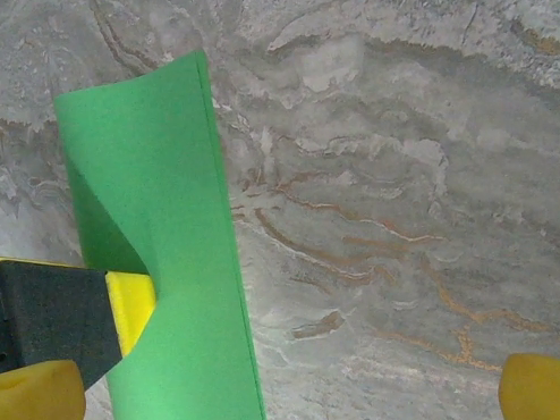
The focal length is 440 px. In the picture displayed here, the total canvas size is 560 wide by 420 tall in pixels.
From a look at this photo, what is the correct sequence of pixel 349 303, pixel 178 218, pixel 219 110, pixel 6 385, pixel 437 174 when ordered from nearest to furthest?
pixel 6 385
pixel 437 174
pixel 349 303
pixel 219 110
pixel 178 218

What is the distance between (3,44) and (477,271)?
314 millimetres

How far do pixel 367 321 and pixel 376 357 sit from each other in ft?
0.040

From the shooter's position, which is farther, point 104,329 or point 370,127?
point 104,329

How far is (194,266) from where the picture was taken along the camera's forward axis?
0.655ft

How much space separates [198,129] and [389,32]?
8.9 cm

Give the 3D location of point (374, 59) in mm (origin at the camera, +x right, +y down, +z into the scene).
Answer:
(29, -47, 137)

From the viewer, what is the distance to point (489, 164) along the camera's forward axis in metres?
0.120

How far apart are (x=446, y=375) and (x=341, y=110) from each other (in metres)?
0.090

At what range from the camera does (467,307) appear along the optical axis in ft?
0.422

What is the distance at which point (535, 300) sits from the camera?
0.117m

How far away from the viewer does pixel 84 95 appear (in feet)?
0.779

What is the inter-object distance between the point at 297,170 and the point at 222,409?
0.117 meters

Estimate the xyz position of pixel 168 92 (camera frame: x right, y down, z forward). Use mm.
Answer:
(-49, -52, 196)

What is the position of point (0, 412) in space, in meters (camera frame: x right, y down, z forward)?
(-0.045, 0.032, 0.071)

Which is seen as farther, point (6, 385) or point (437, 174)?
point (437, 174)

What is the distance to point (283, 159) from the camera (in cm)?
16.3

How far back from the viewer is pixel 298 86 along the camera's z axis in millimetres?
155

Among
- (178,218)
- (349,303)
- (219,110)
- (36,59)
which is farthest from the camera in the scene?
(36,59)

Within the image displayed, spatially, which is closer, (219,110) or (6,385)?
(6,385)

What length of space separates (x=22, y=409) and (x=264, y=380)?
0.395 feet

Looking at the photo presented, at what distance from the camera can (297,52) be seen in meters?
0.154

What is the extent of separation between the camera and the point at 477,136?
12.1 centimetres
